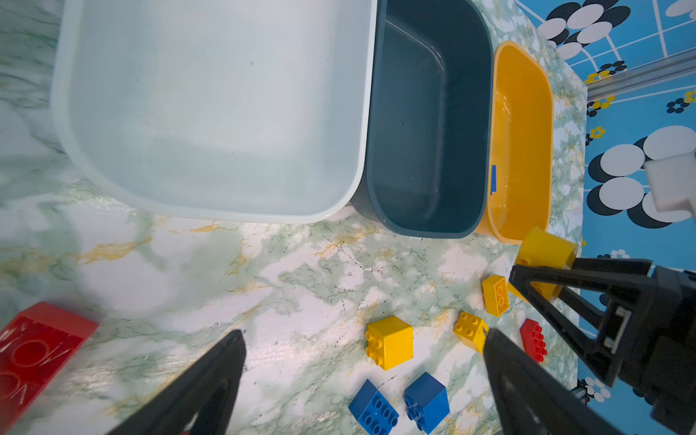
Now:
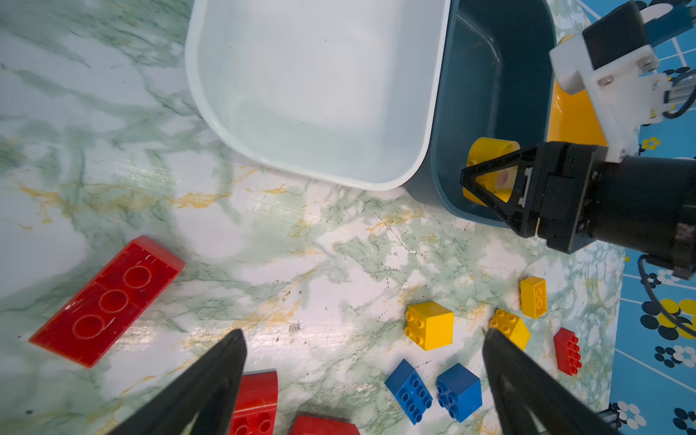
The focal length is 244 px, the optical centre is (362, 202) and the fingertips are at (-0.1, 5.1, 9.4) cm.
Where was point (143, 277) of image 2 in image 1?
[39, 352]
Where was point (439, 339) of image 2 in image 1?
[398, 356]
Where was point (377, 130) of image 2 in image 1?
[312, 153]
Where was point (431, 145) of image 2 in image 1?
[366, 167]
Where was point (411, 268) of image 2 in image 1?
[368, 286]
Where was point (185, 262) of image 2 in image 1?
[99, 323]
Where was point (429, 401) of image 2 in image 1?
[394, 418]
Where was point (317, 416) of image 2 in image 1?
out of view
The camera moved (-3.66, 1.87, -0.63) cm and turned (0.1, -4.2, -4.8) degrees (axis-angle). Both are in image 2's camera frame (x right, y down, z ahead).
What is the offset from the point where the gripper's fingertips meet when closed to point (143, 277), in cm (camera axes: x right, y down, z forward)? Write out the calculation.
In image 1: (39, 352)
Lens distortion: small
With the camera's turn undone = (39, 352) rotated by (-0.1, 4.2, 4.8) degrees = (74, 315)
Disparity in x = 74 - 143 = -69 px
Pixels from centre = 74 - 362 = -288 px
Depth = (focal length × move right - pixels from centre × move ahead) / disparity = (244 × (-3.66) - (-288) × (-0.63)) / (-69) = (-893.04 - 181.44) / (-69) = -1074.48 / (-69) = 15.6 cm
Right of the camera ≈ -14.1 cm
Down from the camera ≈ 4.5 cm
Offset = (right, down, depth) - fingertips = (-14.1, 4.5, 15.6) - (-0.1, 5.1, 9.4) = (-14.0, -0.6, 6.2) cm
Between the fingers? no
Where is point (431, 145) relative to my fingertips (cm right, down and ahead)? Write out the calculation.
In image 1: (366, 167)
Lens distortion: small
With the camera's turn undone = (366, 167) rotated by (-0.1, 4.2, 4.8) degrees = (387, 168)
Disparity in x = 387 - 431 = -44 px
Pixels from centre = 387 - 362 = 25 px
Depth = (focal length × move right - pixels from centre × move ahead) / disparity = (244 × (-3.66) - 25 × (-0.63)) / (-44) = (-893.04 - (-15.75)) / (-44) = -877.29 / (-44) = 19.9 cm
Right of the camera ≈ 5.5 cm
Down from the camera ≈ -4.3 cm
Offset = (right, down, depth) - fingertips = (5.5, -4.3, 19.9) - (-0.1, 5.1, 9.4) = (5.6, -9.4, 10.5) cm
Between the fingers? no
